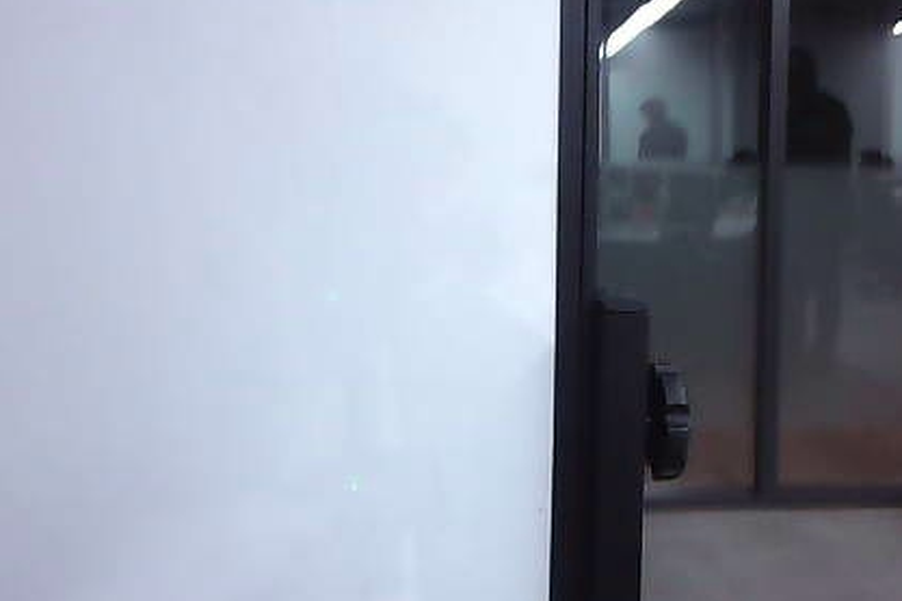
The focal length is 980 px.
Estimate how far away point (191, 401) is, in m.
0.391
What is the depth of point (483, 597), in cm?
42.1
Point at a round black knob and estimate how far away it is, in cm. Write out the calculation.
Pixel: (665, 420)
Endpoints: (667, 481), (670, 364)
Size in the image = sqrt((670 - 667)**2 + (481 - 364)**2) = 117 px
True size ~ 5.0 cm
Distance = focal length * true size / size in the image = 980 * 5.0 / 117 = 41.9 cm
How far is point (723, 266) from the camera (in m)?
2.696
